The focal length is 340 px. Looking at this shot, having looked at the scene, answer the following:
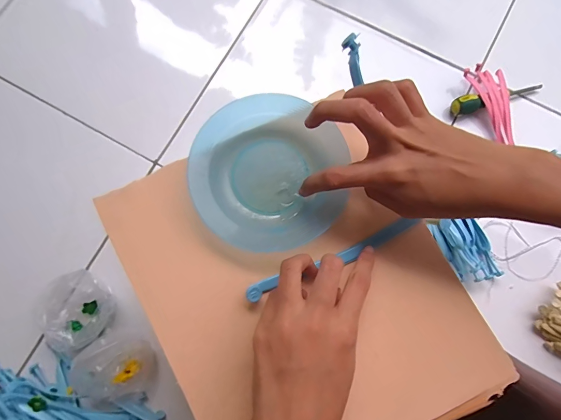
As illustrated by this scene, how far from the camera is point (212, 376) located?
0.270m

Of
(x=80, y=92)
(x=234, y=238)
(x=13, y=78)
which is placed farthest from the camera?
(x=80, y=92)

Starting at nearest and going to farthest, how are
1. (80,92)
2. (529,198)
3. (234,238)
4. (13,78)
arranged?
(529,198) → (234,238) → (13,78) → (80,92)

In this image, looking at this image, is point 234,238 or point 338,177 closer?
point 338,177

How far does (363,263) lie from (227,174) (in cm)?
13.4

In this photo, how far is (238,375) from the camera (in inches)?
10.74

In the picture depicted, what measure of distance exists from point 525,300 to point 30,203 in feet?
2.809

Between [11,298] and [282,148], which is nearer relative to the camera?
[282,148]

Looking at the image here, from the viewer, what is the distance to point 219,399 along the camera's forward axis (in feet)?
0.876

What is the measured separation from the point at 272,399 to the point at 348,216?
0.494 ft

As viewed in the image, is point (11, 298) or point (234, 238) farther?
point (11, 298)

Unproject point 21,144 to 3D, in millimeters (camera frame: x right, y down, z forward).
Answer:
(-467, -118, 613)

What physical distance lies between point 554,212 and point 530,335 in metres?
0.399

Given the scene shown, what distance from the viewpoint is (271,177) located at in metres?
0.295

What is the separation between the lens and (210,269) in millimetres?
287

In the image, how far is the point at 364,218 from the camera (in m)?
0.288

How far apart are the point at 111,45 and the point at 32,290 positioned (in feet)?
1.660

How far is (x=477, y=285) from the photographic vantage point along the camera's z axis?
1.687 ft

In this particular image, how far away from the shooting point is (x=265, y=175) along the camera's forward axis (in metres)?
0.294

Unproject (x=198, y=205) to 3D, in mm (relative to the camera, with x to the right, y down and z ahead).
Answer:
(-66, -4, 273)

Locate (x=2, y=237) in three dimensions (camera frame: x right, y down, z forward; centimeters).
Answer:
(-50.0, 4.9, 61.0)

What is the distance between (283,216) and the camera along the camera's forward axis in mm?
286

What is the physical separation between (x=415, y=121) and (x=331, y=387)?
188mm
